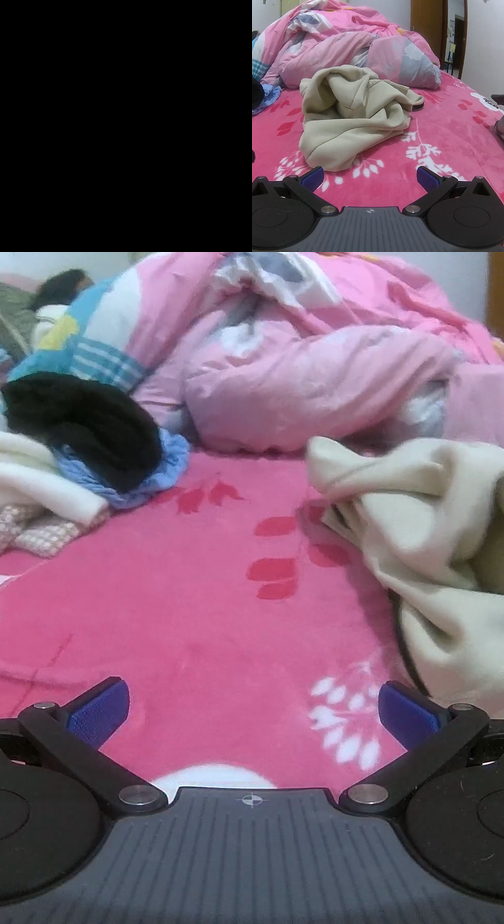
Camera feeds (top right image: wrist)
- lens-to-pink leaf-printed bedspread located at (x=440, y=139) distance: 31.7 cm
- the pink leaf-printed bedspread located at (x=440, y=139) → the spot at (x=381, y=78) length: 41.5 cm
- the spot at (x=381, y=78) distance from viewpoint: 62.7 cm
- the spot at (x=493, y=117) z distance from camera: 43.4 cm
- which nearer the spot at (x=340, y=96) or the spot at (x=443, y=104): the spot at (x=340, y=96)
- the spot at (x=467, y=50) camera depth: 145.3 cm
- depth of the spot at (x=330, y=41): 57.5 cm
